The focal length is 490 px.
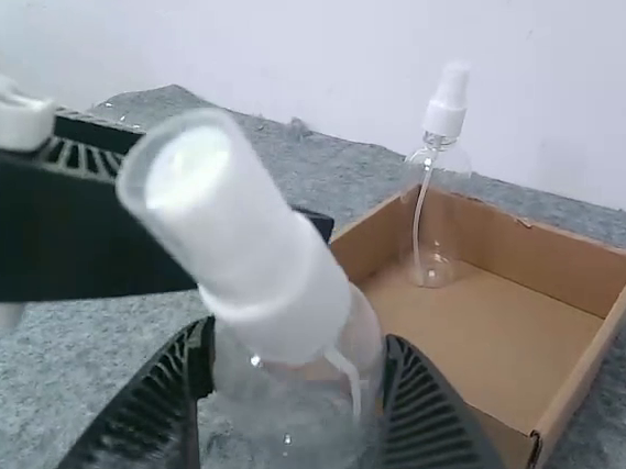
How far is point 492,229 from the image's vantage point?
357 mm

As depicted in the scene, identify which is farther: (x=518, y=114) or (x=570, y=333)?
(x=518, y=114)

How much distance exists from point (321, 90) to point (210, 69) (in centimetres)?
19.1

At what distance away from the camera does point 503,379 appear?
307 mm

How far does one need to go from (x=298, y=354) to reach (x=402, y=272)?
0.30 meters

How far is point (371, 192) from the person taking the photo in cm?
53.4

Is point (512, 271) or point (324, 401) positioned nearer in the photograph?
point (324, 401)

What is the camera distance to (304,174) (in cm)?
56.9

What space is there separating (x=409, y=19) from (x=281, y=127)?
0.23 m

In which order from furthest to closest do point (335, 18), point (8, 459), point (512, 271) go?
point (335, 18) → point (512, 271) → point (8, 459)

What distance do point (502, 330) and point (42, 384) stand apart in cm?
29.9

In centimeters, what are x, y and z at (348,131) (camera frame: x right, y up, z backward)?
(4.5, 13.1, -62.7)

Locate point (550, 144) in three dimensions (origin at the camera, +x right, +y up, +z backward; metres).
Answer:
(0.231, 0.088, -0.483)

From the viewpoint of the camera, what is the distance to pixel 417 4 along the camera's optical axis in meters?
0.49

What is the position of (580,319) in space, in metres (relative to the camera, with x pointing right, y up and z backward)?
(0.184, -0.058, -0.342)

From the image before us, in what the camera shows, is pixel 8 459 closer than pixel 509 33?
Yes

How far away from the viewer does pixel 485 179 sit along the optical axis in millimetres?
539

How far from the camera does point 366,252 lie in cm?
37.7

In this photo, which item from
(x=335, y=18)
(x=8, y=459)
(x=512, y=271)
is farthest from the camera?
(x=335, y=18)

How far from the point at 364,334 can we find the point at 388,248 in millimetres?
291

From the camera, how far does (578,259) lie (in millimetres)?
327

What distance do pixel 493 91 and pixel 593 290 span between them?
241 mm

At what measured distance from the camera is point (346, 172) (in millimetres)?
569
